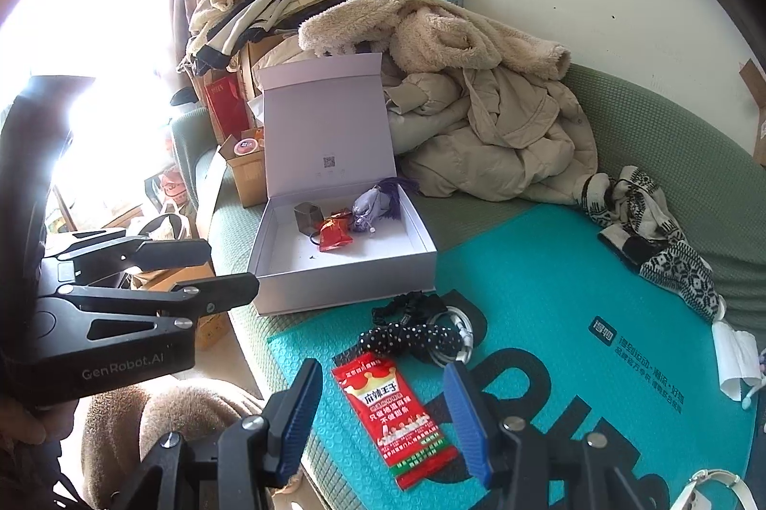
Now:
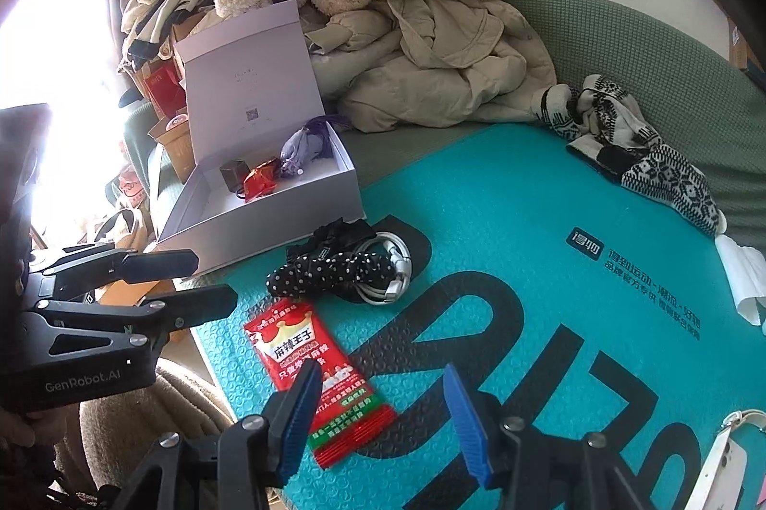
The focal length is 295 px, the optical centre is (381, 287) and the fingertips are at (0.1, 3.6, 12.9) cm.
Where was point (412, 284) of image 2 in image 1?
[472, 354]
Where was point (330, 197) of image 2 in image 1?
[410, 269]
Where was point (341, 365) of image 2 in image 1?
[420, 413]
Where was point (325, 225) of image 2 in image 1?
[405, 294]
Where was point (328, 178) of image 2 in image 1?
[413, 255]
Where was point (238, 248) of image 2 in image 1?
[319, 297]
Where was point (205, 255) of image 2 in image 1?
[286, 298]
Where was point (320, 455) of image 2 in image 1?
[401, 479]
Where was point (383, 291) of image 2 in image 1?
[453, 358]
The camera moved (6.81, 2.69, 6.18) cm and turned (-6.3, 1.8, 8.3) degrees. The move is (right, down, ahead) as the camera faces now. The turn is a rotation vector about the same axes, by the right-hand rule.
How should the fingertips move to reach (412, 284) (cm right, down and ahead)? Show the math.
Same point in image 1: (472, 354)
Lens distortion: too large to triangulate
Estimated depth ≈ 24.5 cm
Right of the camera = (x - centre x) · depth / focal length = (412 - 381) · 24.5 / 295 = 2.6 cm
Down from the camera = (y - centre y) · depth / focal length = (284 - 287) · 24.5 / 295 = -0.2 cm
Offset = (right, down, depth) - fingertips = (2.6, -0.2, 24.5) - (0.1, 3.6, 12.9) = (2.5, -3.8, 11.6) cm
Between the fingers? no
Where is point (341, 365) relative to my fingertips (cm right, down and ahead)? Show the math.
Same point in image 1: (420, 413)
Lens distortion: too large to triangulate
Estimated depth ≈ 19.4 cm
Right of the camera ≈ -2.7 cm
Down from the camera ≈ 5.3 cm
Offset = (right, down, depth) - fingertips = (-2.7, 5.3, 19.4) - (0.1, 3.6, 12.9) = (-2.8, 1.7, 6.5) cm
Between the fingers? no
